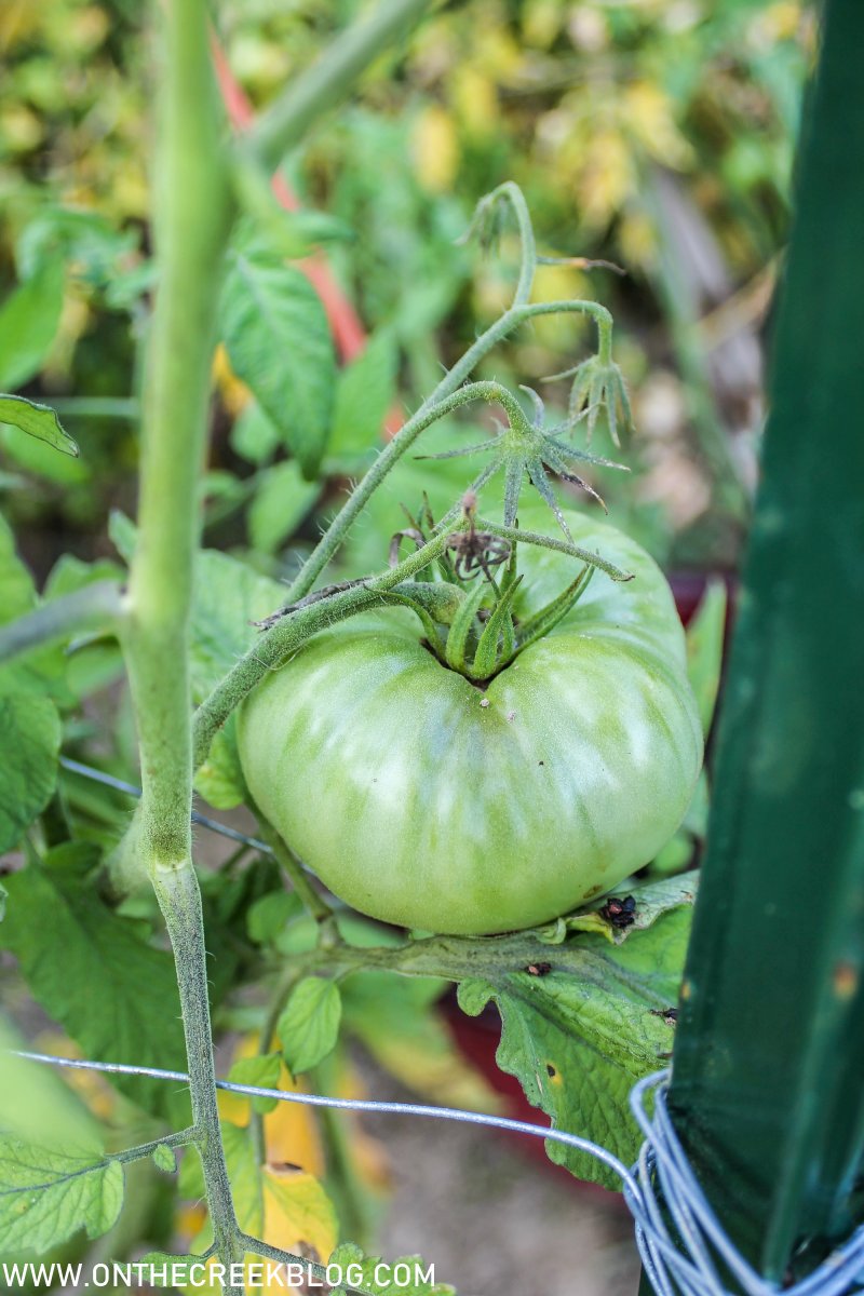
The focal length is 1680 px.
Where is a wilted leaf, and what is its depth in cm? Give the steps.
Location: (589, 1033)
Opposite edges: (550, 1155), (663, 914)
Span in the image = √((663 − 550)² + (1155 − 914)²) = 266 px
Real span ≈ 5.6 cm
Distance = focal length × real span / span in the image = 1680 × 5.6 / 266 = 35.4 cm
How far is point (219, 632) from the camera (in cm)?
42.2
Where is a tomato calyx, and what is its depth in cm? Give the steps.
Location: (488, 618)
Opposite edges: (423, 639), (586, 584)
Span in the image = √((586 − 423)² + (639 − 584)²) = 172 px
Real span ≈ 3.6 cm
Distance = focal length × real span / span in the image = 1680 × 3.6 / 172 = 35.2 cm
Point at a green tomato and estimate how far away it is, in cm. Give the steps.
Location: (483, 753)
Opposite edges: (270, 819), (689, 691)
Span in the image = √((689 − 270)² + (819 − 691)²) = 438 px
Real span ≈ 8.7 cm
Distance = focal length × real span / span in the image = 1680 × 8.7 / 438 = 33.4 cm
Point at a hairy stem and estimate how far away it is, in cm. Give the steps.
Location: (430, 416)
Opposite edges: (287, 601), (557, 302)
Span in the image = √((557 − 287)² + (601 − 302)²) = 403 px
Real span ≈ 8.4 cm
Distance = focal length × real span / span in the image = 1680 × 8.4 / 403 = 35.0 cm
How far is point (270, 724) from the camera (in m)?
0.35
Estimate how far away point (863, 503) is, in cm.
24.6
